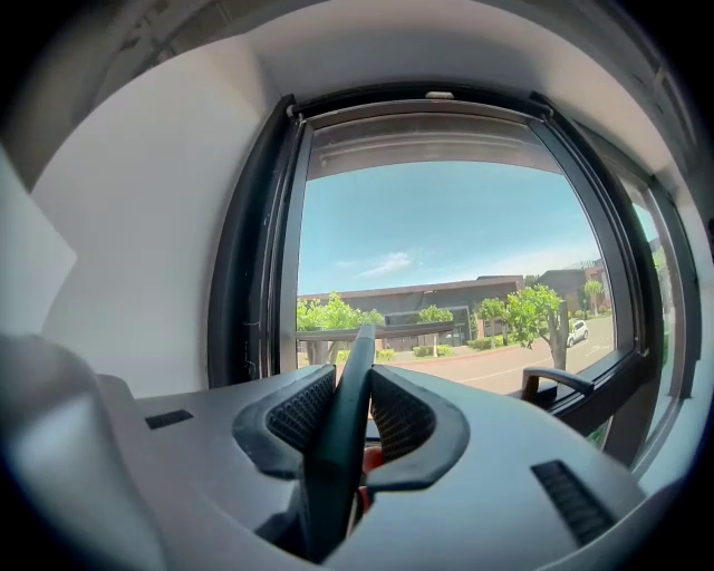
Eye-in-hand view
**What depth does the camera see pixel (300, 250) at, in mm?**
It's roughly 341 millimetres from the lens.

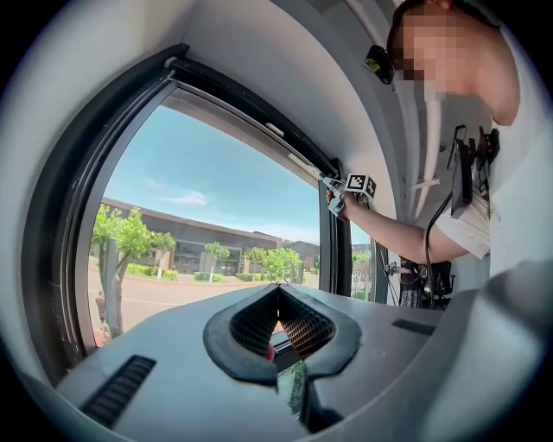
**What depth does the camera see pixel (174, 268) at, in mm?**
It's roughly 256 millimetres from the lens.

